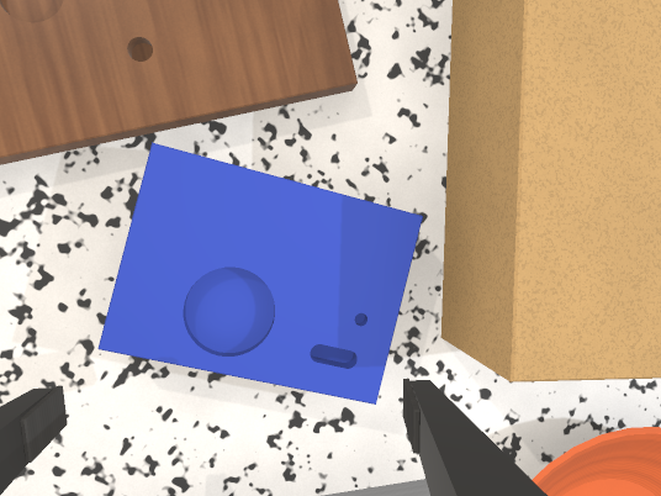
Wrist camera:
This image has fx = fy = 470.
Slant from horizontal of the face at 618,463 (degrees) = 31
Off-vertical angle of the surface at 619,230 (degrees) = 90
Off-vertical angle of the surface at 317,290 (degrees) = 90
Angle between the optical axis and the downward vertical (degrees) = 9
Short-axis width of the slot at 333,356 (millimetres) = 7
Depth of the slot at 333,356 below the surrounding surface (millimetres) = 8
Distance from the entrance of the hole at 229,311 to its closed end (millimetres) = 5
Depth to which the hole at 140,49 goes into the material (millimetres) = 6
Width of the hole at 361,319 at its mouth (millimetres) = 5
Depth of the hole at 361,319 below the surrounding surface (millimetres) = 5
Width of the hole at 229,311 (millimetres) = 33
